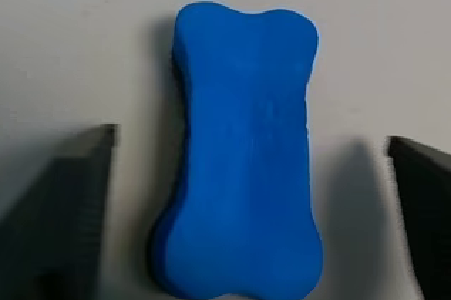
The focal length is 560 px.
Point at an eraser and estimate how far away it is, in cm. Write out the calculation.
Position in the image: (239, 154)
Edges: (232, 295), (259, 13)
Span in pixels = sqrt((259 - 232)^2 + (295 - 13)^2) = 283 px
Actual span: about 6.7 cm
Distance from the camera = focal length * actual span / span in pixels = 560 * 6.7 / 283 = 13.3 cm
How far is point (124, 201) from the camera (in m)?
0.138
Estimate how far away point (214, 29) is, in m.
0.135
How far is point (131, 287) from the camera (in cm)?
13.5
